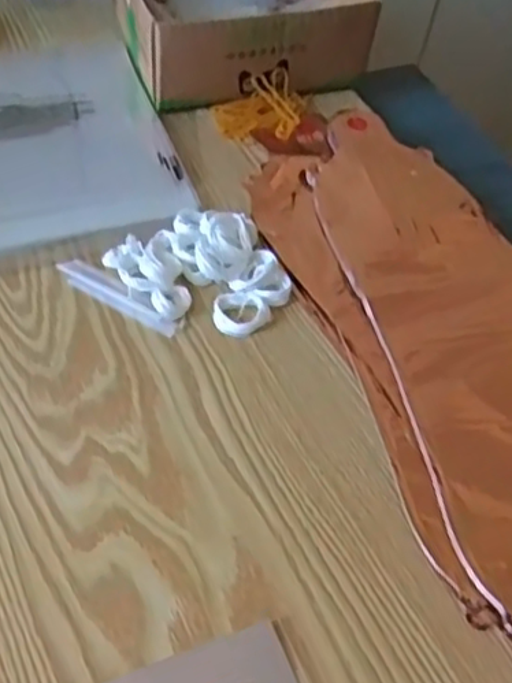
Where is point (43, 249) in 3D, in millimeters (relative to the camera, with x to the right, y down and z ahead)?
(-143, -61, 519)

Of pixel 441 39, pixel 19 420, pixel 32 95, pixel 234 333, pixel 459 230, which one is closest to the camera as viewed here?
pixel 19 420

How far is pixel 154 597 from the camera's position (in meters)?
0.374

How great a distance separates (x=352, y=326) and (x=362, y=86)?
26.7cm

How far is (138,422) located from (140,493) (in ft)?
0.155

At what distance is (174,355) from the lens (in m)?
0.474

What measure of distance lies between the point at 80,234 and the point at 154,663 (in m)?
0.294

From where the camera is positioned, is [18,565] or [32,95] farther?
[32,95]

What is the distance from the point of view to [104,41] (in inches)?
26.70

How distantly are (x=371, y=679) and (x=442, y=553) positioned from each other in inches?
3.13

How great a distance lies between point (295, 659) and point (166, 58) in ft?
1.440

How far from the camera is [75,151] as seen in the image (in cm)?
58.3

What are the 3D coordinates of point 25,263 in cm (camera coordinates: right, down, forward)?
(-15.3, -5.1, 51.0)

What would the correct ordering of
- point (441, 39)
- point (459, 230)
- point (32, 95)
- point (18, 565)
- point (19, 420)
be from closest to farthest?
point (18, 565), point (19, 420), point (459, 230), point (32, 95), point (441, 39)

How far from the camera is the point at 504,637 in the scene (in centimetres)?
38.0

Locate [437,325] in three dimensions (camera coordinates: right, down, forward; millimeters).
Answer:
(117, -10, 510)

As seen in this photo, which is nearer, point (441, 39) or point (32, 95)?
point (32, 95)

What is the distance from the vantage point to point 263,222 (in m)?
0.555

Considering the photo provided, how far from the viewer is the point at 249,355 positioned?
0.480 meters

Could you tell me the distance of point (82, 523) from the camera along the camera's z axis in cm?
39.4

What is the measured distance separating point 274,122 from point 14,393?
0.308 meters

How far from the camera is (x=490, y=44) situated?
134.9 cm

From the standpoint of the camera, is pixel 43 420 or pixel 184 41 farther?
pixel 184 41
